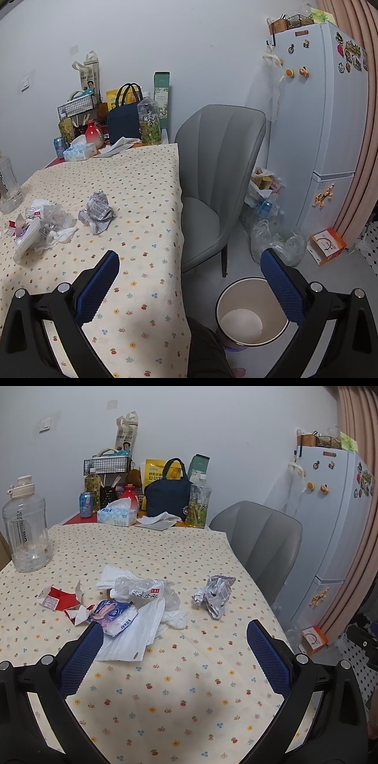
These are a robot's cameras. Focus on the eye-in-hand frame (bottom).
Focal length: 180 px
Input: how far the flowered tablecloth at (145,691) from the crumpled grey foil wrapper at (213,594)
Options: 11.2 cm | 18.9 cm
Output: 18.9 cm
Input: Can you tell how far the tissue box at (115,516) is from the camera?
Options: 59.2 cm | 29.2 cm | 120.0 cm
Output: 59.2 cm
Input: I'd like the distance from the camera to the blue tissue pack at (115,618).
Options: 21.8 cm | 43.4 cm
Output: 21.8 cm
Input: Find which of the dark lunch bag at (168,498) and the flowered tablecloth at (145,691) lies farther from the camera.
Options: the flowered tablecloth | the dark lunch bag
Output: the dark lunch bag
